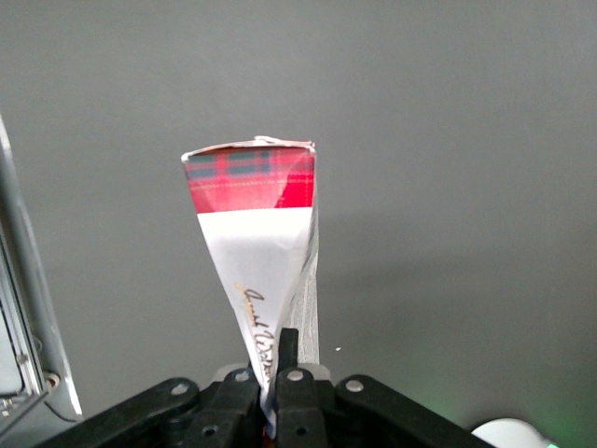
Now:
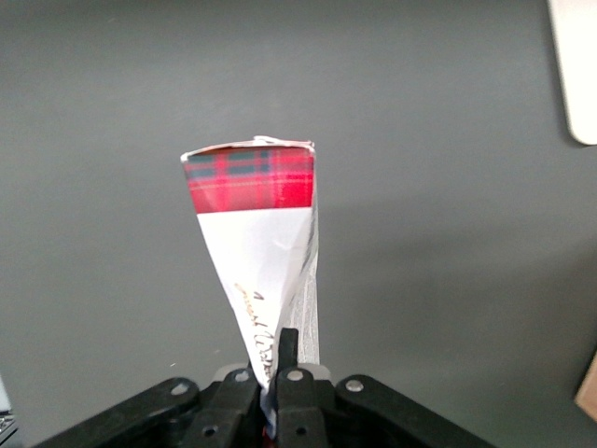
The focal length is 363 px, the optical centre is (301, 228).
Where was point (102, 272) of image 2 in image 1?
[180, 200]
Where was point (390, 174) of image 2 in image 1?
[506, 94]
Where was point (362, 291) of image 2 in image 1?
[467, 225]
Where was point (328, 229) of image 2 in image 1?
[436, 154]
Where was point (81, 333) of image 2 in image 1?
[151, 271]
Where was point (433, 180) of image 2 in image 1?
[551, 103]
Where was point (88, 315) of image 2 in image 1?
[160, 250]
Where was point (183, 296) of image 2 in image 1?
hidden
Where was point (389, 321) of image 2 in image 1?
[494, 259]
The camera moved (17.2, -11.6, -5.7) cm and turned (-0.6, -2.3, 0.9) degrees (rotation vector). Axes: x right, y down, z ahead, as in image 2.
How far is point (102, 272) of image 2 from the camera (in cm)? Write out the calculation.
Match in image 1: (180, 200)
Lens distortion: small
Corrected for the turn = (180, 200) rotated by (0.6, 2.3, -0.9) degrees = (195, 198)
Shift in x = 195 − 102 = 93 px
Pixels from centre = 195 − 301 = -106 px
Depth = (focal length × move right − pixels from centre × move ahead) / shift = (363 × 17.2 − (-106) × (-5.7)) / 93 = (6243.6 − 604.2) / 93 = 5639.4 / 93 = 60.6 cm
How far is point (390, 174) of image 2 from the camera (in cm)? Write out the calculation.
Match in image 1: (506, 94)
Lens distortion: small
Corrected for the turn = (506, 94) rotated by (0.6, 2.3, -0.9) degrees = (524, 83)
Shift in x = 524 − 390 = 134 px
Pixels from centre = 524 − 301 = 223 px
Depth = (focal length × move right − pixels from centre × move ahead) / shift = (363 × 17.2 − 223 × (-5.7)) / 134 = (6243.6 − (-1271.1)) / 134 = 7514.7 / 134 = 56.1 cm
